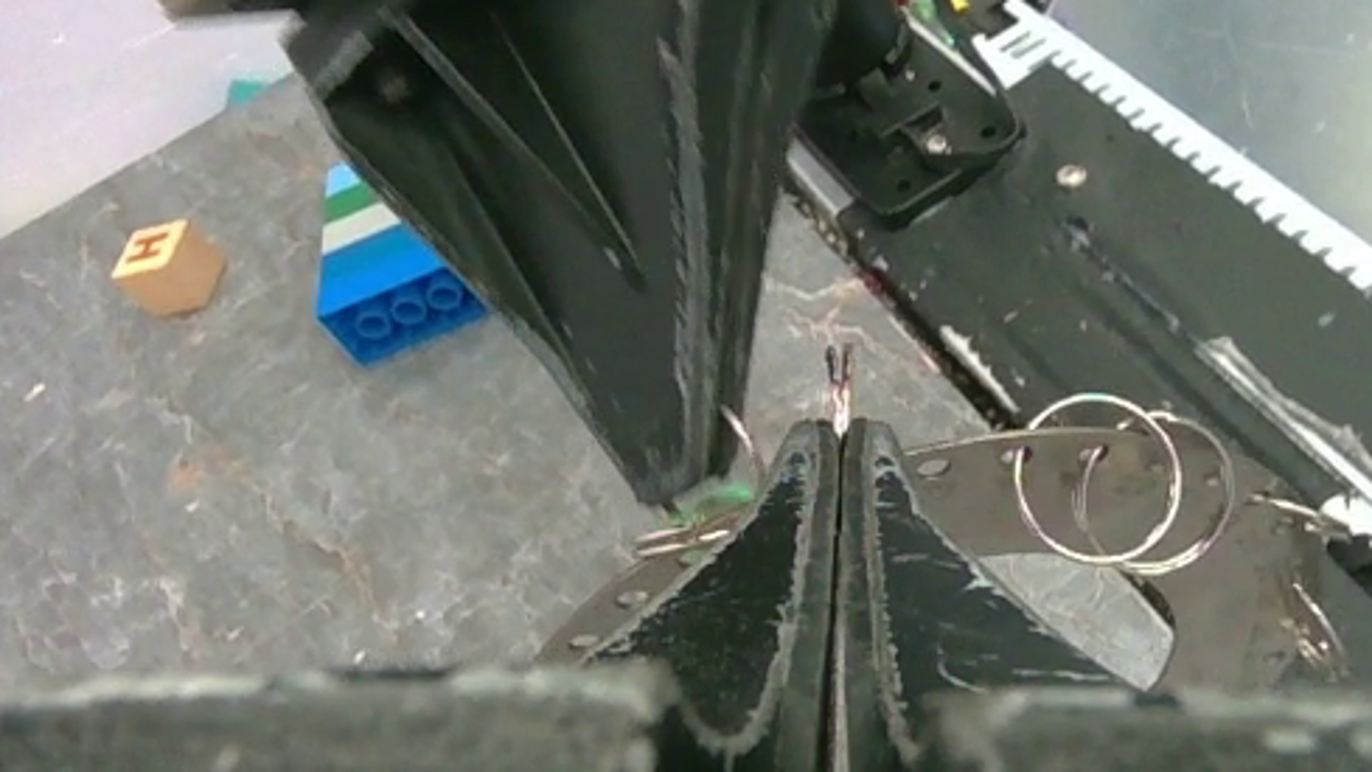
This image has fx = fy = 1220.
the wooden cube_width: 1.8 inches.
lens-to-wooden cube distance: 21.3 inches.
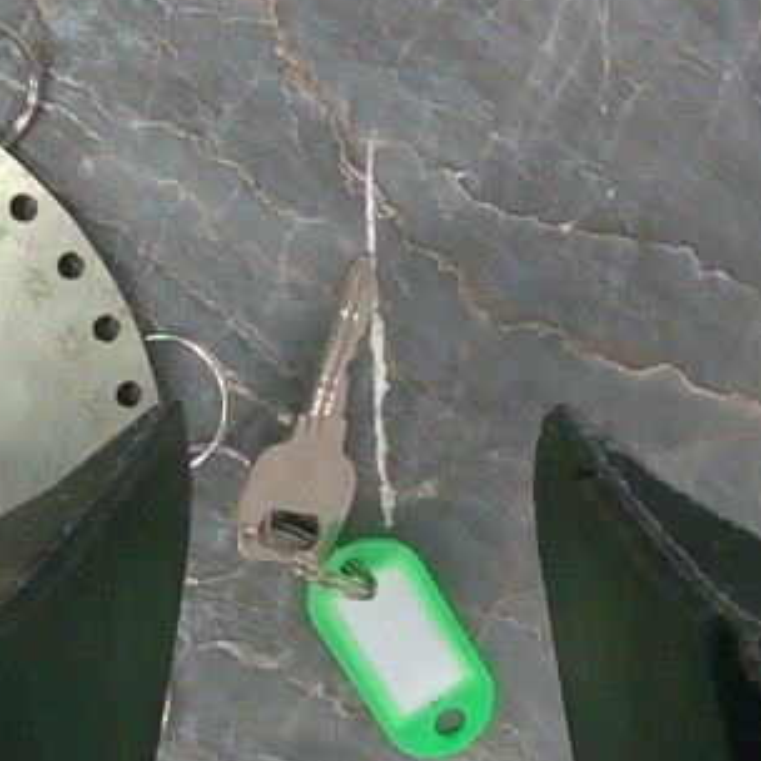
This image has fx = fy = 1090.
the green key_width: 0.9 inches.
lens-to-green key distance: 7.6 inches.
